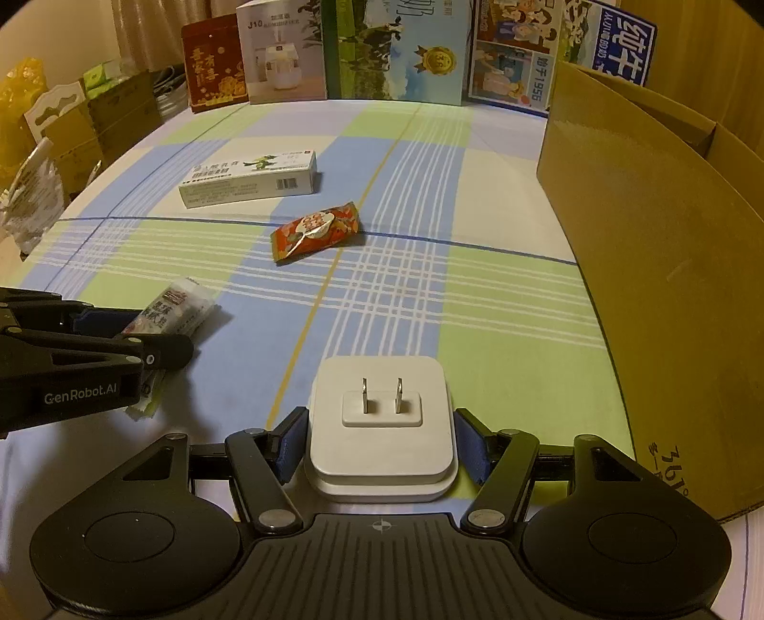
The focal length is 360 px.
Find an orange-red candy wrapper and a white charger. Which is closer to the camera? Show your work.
Orange-red candy wrapper: pixel (316, 231), depth ≈ 24.0 cm
White charger: pixel (380, 436), depth ≈ 12.0 cm
Compare the depths: 12.0 < 24.0
Answer: white charger
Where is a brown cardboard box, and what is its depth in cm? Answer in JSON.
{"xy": [648, 186], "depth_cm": 13.5}
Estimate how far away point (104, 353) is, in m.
0.109
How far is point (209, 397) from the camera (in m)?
0.176
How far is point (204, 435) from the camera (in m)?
0.162
